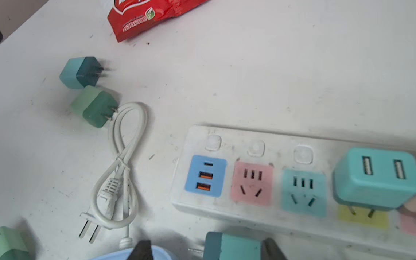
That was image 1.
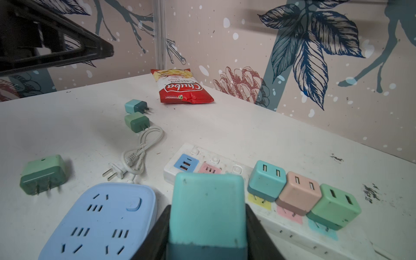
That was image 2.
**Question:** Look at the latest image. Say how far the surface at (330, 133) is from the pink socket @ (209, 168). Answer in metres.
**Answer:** 0.450 metres.

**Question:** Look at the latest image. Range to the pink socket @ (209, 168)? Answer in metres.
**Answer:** 0.252 metres.

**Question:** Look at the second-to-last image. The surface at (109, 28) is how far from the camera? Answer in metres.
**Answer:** 0.429 metres.

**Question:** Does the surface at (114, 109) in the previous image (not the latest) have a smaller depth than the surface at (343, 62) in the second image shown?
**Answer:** Yes.

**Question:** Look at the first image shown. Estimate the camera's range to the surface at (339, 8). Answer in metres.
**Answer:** 0.347 metres.

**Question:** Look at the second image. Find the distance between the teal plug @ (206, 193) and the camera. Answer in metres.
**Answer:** 0.079 metres.

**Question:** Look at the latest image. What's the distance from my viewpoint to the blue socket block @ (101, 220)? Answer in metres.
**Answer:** 0.169 metres.

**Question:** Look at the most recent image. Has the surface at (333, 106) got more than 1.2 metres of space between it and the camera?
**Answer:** No.

